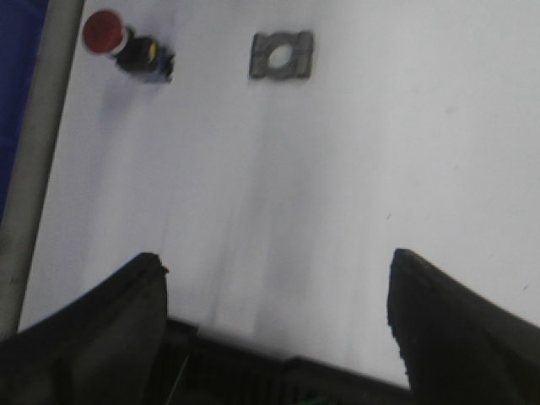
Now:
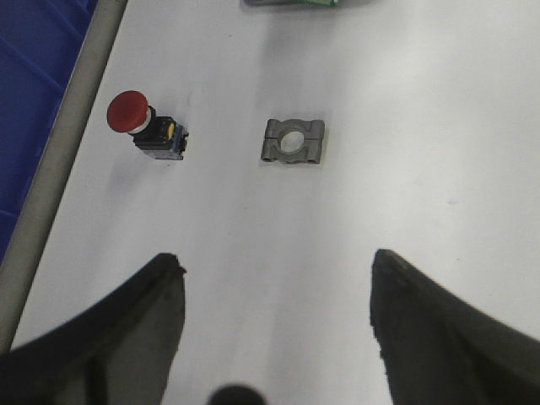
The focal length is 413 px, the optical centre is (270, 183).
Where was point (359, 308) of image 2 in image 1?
[347, 222]
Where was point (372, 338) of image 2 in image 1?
[359, 250]
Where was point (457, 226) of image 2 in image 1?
[448, 136]
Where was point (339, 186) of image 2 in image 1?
[328, 102]
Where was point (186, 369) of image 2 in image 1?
[185, 283]
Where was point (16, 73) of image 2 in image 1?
out of view
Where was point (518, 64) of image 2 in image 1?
out of view
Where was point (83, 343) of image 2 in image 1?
on the gripper
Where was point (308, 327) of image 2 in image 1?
[298, 242]
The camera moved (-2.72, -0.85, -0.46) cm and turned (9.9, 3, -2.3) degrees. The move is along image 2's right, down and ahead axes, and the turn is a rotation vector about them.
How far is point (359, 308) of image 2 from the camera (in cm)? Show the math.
In image 1: (347, 222)
Lens distortion: small
Without the rotation = (347, 222) rotated by (-9.9, -3, 2.3) degrees = (324, 298)
Shift in x = 324 - 359 = -35 px
Pixels from centre = 324 - 270 = 54 px
Depth = (focal length × move right - pixels from centre × move ahead) / shift = (413 × (-2.72) - 54 × (-0.46)) / (-35) = (-1123.36 - (-24.84)) / (-35) = -1098.52 / (-35) = 31.4 cm
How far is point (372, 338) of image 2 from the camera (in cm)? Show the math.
In image 1: (359, 250)
Lens distortion: small
Without the rotation = (359, 250) rotated by (-9.9, -3, 2.3) degrees = (336, 328)
Shift in x = 336 - 372 = -36 px
Pixels from centre = 336 - 270 = 66 px
Depth = (focal length × move right - pixels from centre × move ahead) / shift = (413 × (-2.72) - 66 × (-0.46)) / (-36) = (-1123.36 - (-30.36)) / (-36) = -1093 / (-36) = 30.4 cm
